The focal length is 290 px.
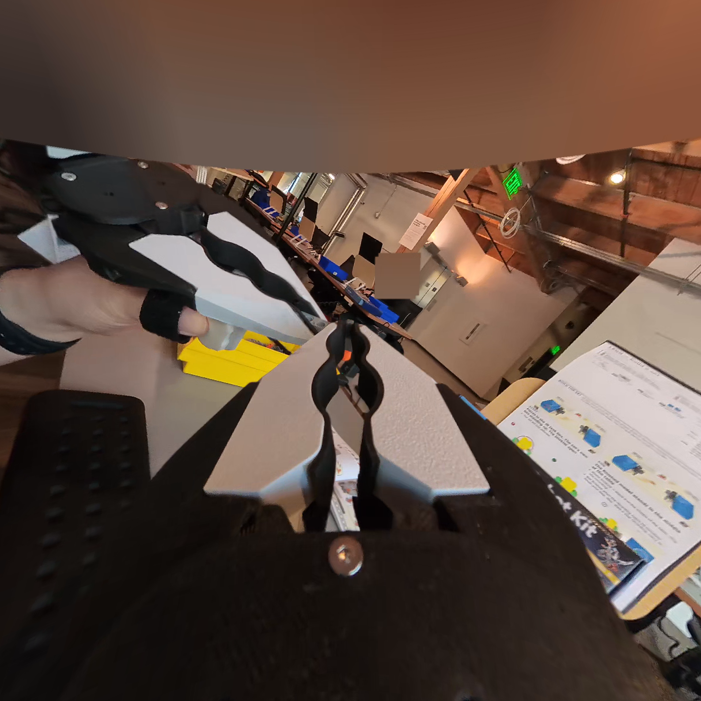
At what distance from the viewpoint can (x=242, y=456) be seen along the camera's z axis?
7.2 cm

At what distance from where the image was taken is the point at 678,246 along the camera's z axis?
359.5cm

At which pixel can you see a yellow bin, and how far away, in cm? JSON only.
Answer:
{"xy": [235, 360], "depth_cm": 51.0}

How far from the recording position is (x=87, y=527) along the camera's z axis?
23.9 cm

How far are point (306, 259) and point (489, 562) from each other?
3.39 m

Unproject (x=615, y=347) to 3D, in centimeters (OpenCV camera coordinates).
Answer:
(58.8, -0.6, 65.4)

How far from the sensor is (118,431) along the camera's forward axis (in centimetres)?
32.0

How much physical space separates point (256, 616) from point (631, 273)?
6.73 m

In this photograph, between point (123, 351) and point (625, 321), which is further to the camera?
point (625, 321)

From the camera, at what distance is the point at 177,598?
4.5 centimetres

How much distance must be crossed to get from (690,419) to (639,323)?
14.451 ft

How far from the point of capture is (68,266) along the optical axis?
178 mm

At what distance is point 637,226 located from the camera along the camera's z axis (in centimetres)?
386.1

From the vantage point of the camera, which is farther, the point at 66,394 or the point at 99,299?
the point at 66,394

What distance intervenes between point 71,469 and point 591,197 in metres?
5.22

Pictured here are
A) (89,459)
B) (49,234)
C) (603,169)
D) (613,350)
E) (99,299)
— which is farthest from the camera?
(603,169)

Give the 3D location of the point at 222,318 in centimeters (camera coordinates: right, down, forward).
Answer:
(-6.6, -1.6, 15.0)

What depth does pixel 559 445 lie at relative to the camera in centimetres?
53.6
